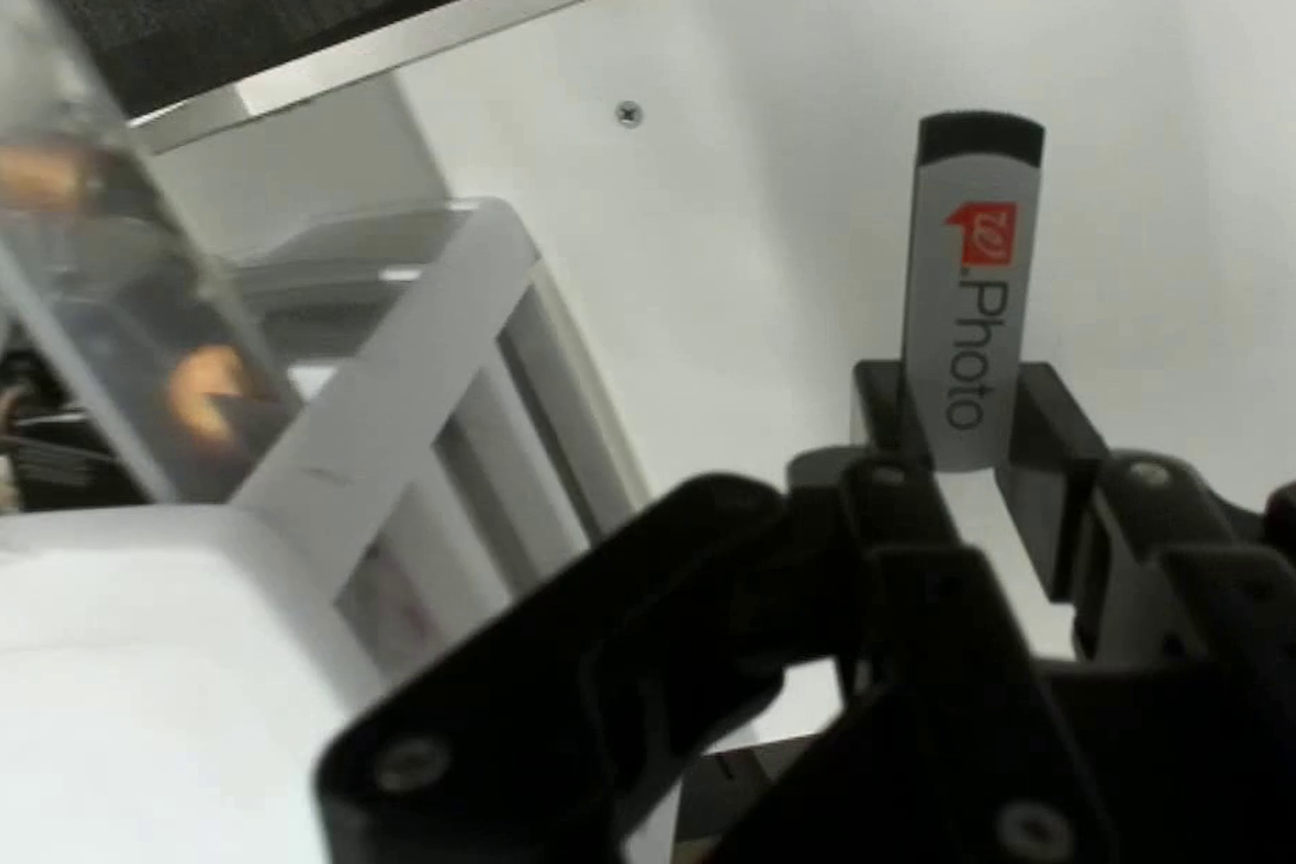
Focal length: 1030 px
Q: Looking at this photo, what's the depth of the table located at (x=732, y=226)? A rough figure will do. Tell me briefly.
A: Estimated at 33 cm.
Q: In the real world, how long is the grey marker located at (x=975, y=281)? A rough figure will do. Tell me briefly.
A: Roughly 6 cm.
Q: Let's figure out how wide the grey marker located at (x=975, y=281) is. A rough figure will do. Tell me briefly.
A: Maybe 2 cm.
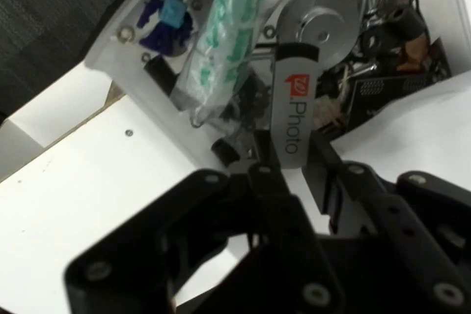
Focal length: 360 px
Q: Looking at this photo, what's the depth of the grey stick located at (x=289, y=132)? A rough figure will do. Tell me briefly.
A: Estimated at 16 cm.
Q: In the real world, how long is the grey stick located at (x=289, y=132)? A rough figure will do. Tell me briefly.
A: Roughly 6 cm.
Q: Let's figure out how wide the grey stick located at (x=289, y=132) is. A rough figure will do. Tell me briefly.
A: Maybe 2 cm.
